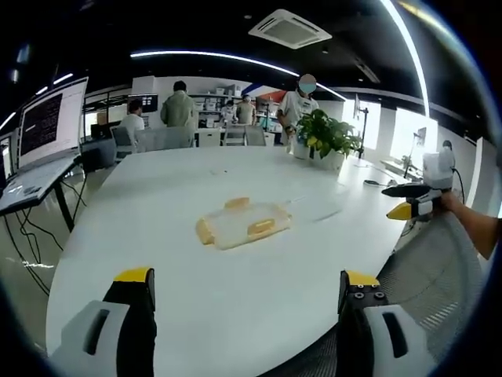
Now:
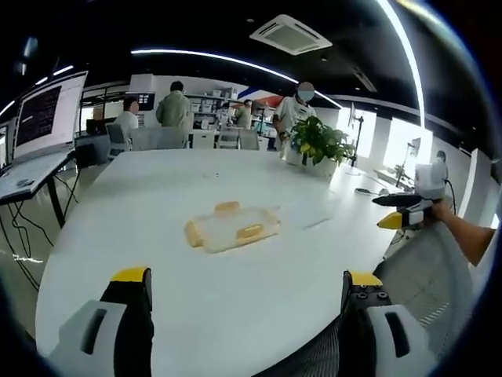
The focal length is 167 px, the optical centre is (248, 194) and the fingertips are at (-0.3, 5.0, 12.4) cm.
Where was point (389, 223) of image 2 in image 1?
[398, 214]
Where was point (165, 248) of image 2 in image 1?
[175, 247]
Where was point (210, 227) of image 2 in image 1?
[220, 224]
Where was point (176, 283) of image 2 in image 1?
[186, 281]
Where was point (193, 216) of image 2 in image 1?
[203, 214]
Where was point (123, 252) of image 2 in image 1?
[131, 253]
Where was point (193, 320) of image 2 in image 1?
[202, 318]
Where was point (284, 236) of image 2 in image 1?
[295, 230]
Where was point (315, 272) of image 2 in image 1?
[326, 265]
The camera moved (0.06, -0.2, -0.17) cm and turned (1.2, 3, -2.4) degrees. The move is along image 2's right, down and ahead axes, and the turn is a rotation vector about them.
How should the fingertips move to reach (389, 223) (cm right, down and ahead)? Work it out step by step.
In image 1: (398, 214)
Lens distortion: too large to triangulate
Depth by eye ≈ 20.0 cm
Right of the camera ≈ 23.5 cm
Down from the camera ≈ 4.8 cm
From the fingertips = (right, down, depth) - fingertips = (23.5, 4.8, 20.0) - (-0.3, 5.0, 12.4) = (23.8, -0.2, 7.6) cm
Between the fingers? no
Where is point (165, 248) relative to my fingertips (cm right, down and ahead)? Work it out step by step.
In image 1: (175, 247)
Lens distortion: too large to triangulate
Depth by eye ≈ 24.9 cm
Right of the camera ≈ -14.2 cm
Down from the camera ≈ 9.3 cm
From the fingertips = (right, down, depth) - fingertips = (-14.2, 9.3, 24.9) - (-0.3, 5.0, 12.4) = (-13.9, 4.3, 12.5) cm
Between the fingers? no
